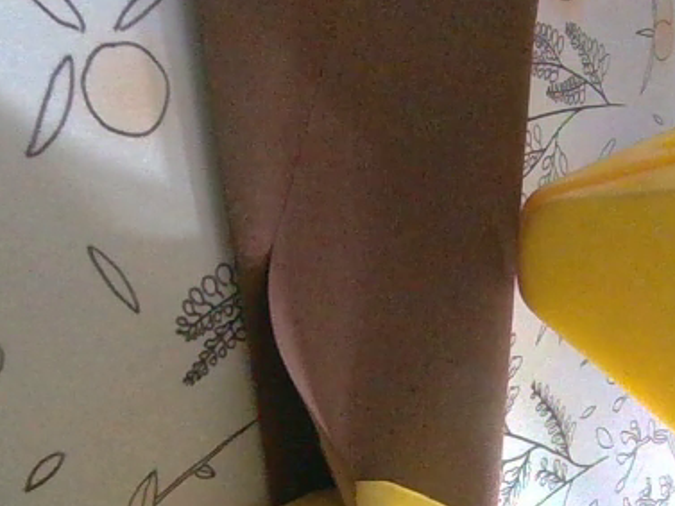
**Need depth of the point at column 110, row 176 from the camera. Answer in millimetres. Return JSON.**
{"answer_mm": 68}

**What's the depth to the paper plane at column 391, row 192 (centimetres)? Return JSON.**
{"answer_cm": 9.3}

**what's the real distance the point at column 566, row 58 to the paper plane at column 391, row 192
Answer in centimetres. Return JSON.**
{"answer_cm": 5.7}

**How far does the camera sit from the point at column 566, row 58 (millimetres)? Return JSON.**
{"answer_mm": 128}

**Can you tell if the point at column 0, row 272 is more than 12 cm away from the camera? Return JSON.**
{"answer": false}

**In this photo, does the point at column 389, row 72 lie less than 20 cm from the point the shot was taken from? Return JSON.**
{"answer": true}

